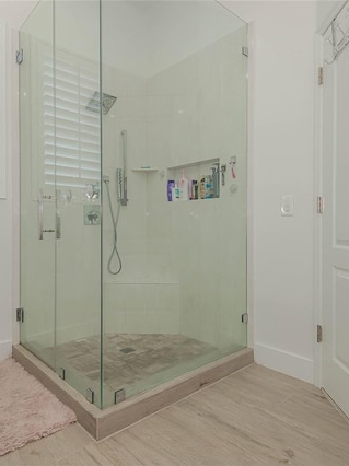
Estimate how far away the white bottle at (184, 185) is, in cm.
244.1
